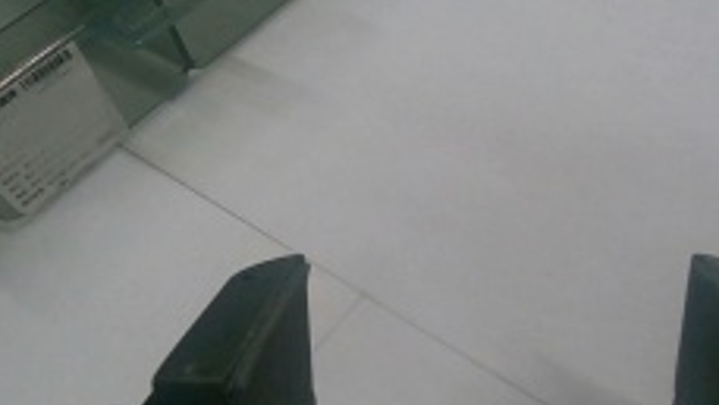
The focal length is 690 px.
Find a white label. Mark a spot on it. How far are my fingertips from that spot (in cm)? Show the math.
Where the fingertips would meet: pixel (486, 315), depth ≈ 11.2 cm
White label: pixel (48, 127), depth ≈ 16.2 cm
Ahead = object depth - fingertip depth = 16.2 - 11.2 = 5.0 cm
Right of the fingertips ≈ -10.0 cm
Down from the fingertips ≈ -4.2 cm
Distance = sqrt(ahead^2 + right^2 + down^2) = sqrt(5.0^2 + (-10.0)^2 + (-4.2)^2) = 11.9 cm
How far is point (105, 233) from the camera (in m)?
0.17
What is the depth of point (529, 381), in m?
0.13
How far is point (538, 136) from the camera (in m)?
0.17
